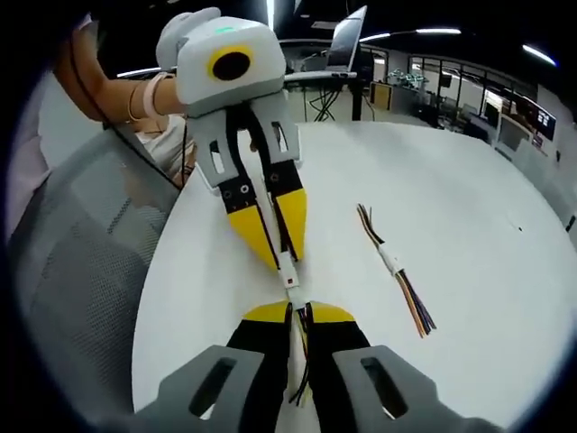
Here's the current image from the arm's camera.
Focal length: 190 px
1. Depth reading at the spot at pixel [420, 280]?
142 mm
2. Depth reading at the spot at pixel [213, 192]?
124 mm
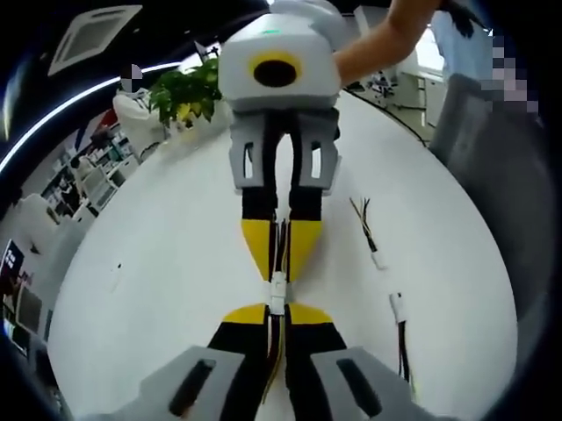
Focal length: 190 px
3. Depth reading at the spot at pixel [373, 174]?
232 mm
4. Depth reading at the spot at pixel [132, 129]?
1008 mm
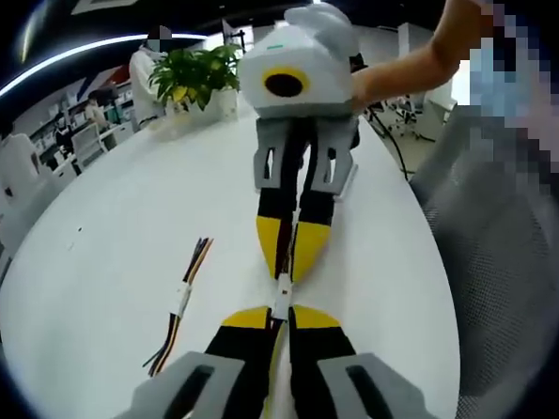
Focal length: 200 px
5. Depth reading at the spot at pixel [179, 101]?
515 mm
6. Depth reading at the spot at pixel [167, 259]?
194 mm
